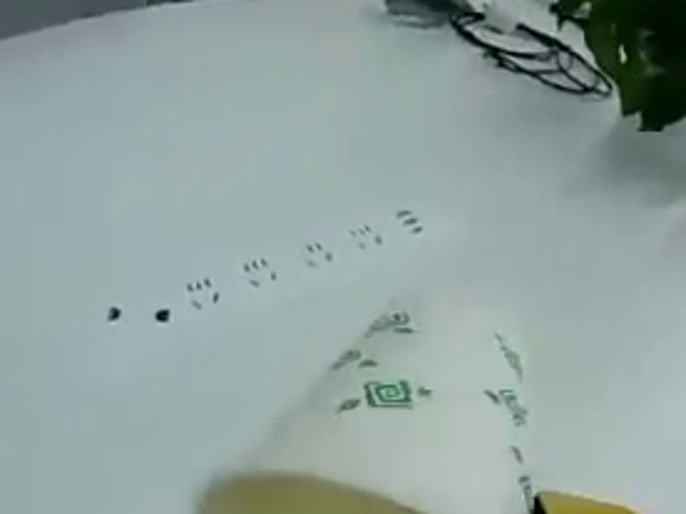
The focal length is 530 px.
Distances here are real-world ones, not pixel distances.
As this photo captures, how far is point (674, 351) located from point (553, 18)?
889 millimetres

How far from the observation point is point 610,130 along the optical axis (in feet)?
1.94

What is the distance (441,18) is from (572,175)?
414 millimetres

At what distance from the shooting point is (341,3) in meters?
0.82

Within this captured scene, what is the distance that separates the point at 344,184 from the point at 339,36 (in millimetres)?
360

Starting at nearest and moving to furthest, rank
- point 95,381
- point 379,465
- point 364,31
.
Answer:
1. point 379,465
2. point 95,381
3. point 364,31

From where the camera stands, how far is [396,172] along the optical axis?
464 mm

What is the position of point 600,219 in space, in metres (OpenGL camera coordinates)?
(0.236, 0.035, -0.445)

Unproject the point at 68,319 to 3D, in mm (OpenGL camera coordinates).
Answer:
(-188, -40, -317)

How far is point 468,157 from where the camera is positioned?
0.50 m

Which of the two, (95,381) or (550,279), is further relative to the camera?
(550,279)

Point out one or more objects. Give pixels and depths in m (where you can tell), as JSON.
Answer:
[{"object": "white table", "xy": [6, 252]}, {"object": "white paper cup", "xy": [381, 450], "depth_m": 0.090}]

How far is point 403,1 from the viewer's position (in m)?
0.76

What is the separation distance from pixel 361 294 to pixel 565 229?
0.655 ft

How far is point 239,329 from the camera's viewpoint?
0.33 meters

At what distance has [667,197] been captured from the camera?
489mm

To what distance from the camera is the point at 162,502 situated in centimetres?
24.0

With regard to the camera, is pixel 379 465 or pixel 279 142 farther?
pixel 279 142
